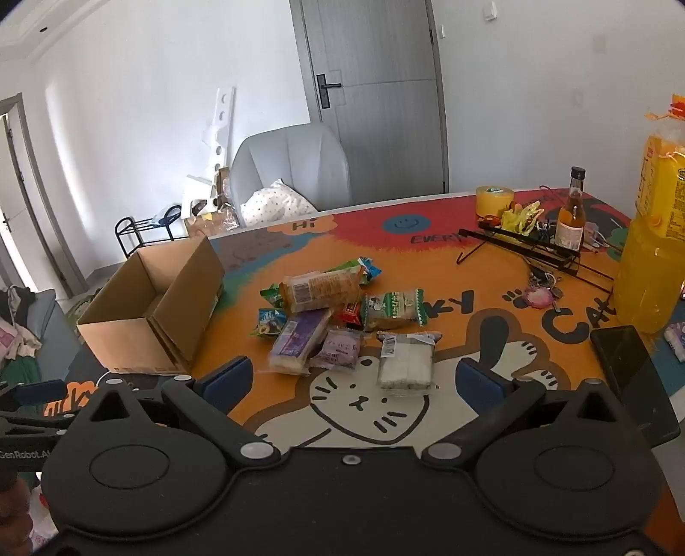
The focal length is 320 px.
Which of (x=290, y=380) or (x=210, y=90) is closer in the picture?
(x=290, y=380)

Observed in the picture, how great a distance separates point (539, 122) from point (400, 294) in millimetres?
949

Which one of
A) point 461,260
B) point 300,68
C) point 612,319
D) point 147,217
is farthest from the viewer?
point 147,217

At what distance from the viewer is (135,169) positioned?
6.202 feet

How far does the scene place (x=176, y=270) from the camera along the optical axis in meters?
0.48

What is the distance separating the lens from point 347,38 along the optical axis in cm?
155.7

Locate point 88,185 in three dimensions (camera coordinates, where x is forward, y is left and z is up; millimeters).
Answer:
(1900, 2195, 805)

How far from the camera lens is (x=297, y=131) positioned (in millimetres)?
1157

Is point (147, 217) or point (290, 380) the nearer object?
point (290, 380)

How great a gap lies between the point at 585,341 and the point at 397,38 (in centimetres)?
203.4

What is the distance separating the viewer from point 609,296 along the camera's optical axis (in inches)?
13.74

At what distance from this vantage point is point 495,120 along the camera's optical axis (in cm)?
119.8

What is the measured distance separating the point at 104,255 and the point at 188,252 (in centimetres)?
268.8

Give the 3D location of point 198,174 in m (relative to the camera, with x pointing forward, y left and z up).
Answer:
(1.969, 1.070, 0.753)

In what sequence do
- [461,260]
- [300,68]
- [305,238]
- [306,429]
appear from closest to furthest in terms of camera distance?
[306,429]
[461,260]
[305,238]
[300,68]

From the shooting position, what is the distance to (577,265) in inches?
16.27

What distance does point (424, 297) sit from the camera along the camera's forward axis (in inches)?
16.52

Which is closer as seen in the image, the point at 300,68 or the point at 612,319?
the point at 612,319

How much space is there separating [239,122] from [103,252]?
5.751ft

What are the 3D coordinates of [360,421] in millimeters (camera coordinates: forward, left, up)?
(282, -8, -132)

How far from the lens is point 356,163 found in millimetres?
2036

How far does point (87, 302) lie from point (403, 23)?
3138 mm

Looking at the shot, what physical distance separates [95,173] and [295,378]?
2.71m
